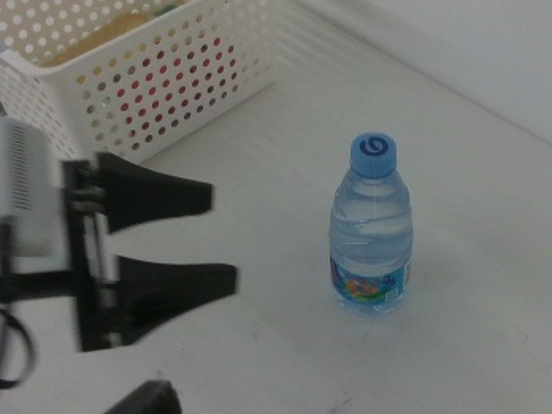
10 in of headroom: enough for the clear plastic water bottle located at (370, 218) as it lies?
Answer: Yes.
